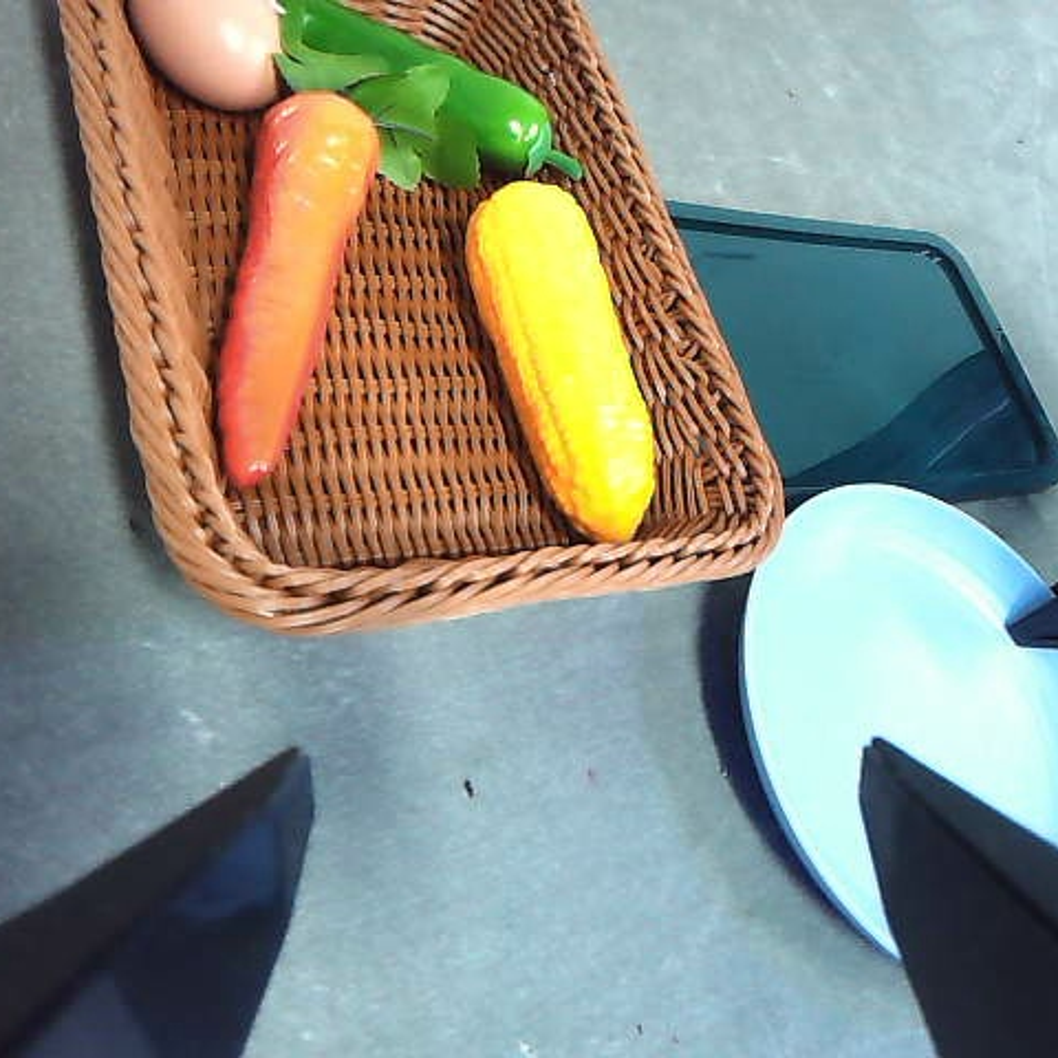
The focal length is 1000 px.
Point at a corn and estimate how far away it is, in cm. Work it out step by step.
Position in the image: (563, 360)
Endpoints: (507, 383), (626, 344)
Size in the image = √((626 - 507)² + (383 - 344)²) = 125 px
Actual size ≈ 4.3 cm
Distance from the camera = focal length × actual size / size in the image = 1000 × 4.3 / 125 = 34.4 cm
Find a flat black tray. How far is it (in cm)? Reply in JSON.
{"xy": [860, 331], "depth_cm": 51.4}
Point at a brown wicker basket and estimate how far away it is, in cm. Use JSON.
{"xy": [135, 331], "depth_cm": 25.3}
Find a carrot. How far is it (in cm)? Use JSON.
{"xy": [289, 245], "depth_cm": 31.4}
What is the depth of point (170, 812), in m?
0.267
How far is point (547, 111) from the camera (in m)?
0.410
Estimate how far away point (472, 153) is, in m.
0.381
